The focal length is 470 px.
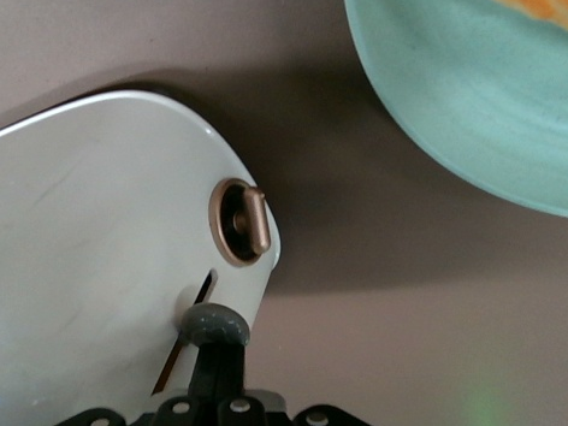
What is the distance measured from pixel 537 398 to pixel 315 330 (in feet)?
0.50

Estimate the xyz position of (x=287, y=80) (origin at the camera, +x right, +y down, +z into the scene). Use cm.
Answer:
(0.1, -5.8, 20.0)

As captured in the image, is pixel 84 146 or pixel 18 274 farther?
pixel 84 146

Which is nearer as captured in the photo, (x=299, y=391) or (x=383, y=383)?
(x=383, y=383)

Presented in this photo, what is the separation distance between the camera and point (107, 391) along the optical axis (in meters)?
0.14

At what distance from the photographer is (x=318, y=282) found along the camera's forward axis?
0.954ft

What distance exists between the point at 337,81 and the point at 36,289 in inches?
5.42

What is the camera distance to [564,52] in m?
0.16

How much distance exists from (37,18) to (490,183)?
0.21 m

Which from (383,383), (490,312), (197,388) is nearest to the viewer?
(197,388)

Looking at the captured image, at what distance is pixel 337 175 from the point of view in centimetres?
22.9

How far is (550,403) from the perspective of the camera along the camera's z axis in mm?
318

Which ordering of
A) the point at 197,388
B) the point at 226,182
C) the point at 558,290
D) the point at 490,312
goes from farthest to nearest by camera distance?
1. the point at 490,312
2. the point at 558,290
3. the point at 226,182
4. the point at 197,388

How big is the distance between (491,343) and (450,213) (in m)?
0.11

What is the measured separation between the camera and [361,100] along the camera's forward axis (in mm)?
198

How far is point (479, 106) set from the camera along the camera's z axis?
178 millimetres

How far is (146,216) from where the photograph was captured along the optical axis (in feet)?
0.54

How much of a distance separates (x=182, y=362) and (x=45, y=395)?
0.05m

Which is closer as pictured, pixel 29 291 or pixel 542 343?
pixel 29 291

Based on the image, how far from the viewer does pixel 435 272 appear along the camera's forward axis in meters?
0.26

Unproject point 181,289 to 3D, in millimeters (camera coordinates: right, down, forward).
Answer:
(-37, 28, 166)

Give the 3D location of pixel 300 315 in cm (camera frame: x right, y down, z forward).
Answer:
(1.1, 7.0, 32.1)

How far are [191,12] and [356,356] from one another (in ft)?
0.84
